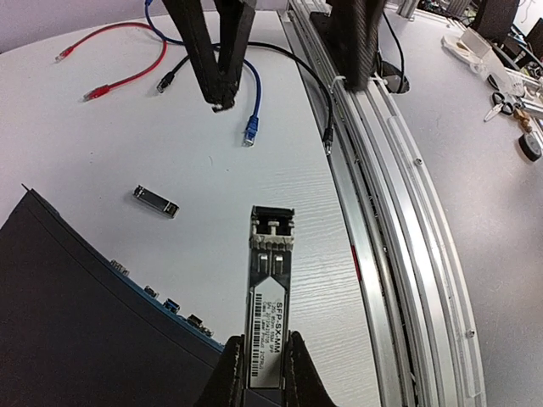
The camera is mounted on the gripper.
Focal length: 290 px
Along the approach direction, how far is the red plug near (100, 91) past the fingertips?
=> about 0.352 metres
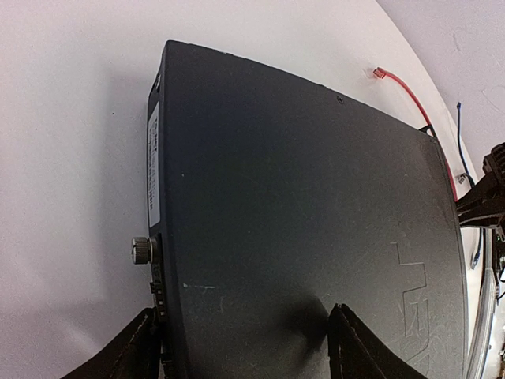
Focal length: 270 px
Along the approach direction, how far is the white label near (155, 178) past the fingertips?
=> about 0.025 metres
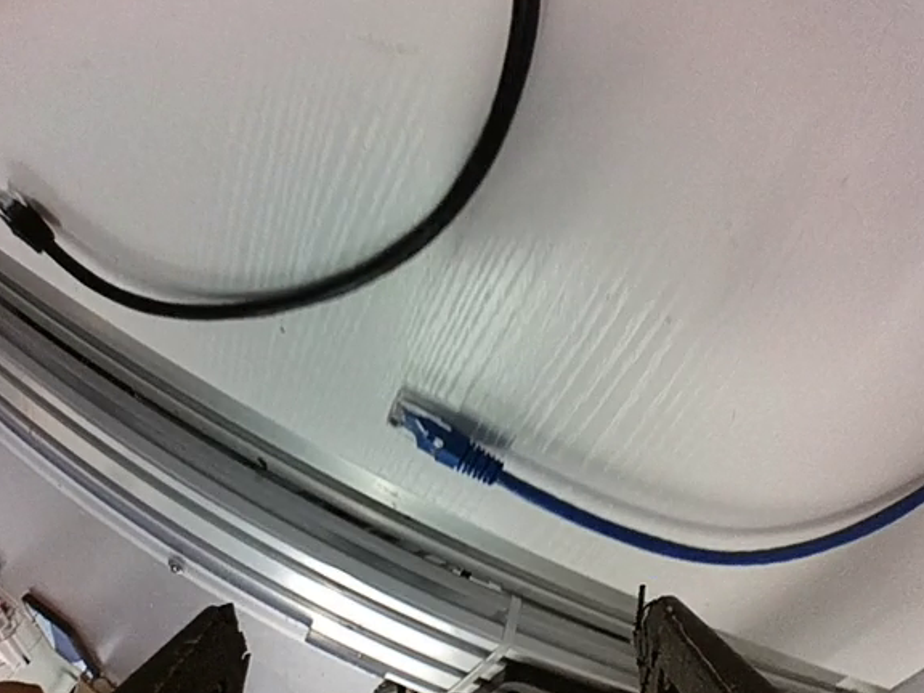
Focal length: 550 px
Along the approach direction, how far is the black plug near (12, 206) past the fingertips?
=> about 0.144 metres
